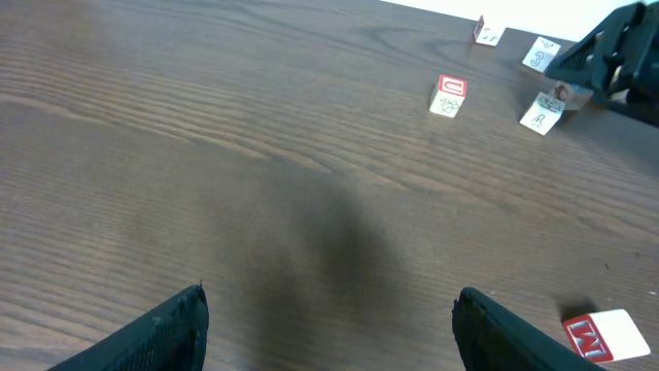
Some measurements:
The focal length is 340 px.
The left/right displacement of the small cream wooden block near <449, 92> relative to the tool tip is 125 millimetres right.
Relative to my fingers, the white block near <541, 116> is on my right.
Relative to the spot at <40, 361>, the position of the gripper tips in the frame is higher.
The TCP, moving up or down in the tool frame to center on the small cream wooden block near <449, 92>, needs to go 5 millimetres up.
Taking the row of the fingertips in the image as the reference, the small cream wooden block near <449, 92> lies above it.
